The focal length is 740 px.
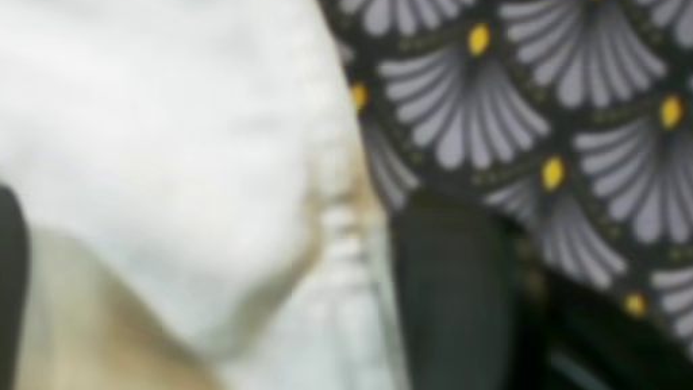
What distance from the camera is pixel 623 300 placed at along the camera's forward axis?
14.2 cm

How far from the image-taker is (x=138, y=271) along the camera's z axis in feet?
0.36

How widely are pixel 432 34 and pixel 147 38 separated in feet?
0.17

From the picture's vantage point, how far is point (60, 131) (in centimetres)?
11.9

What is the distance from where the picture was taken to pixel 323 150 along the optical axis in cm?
11.7

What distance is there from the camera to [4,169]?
111 millimetres

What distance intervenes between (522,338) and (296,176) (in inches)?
1.93

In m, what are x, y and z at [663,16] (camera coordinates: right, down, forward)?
(0.059, -0.033, 0.161)

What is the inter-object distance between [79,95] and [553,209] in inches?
3.41

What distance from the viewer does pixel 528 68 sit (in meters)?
0.15

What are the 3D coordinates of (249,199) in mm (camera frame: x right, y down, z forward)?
(-15, 1, 113)

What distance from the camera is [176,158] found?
12.2 centimetres

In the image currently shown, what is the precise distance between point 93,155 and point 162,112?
1.4cm

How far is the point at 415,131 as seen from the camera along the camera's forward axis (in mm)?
141

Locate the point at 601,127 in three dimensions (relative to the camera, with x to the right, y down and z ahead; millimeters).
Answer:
(46, -12, 151)

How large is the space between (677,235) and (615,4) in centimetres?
4.6

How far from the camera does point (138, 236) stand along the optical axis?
0.368 feet

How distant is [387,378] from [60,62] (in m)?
0.07
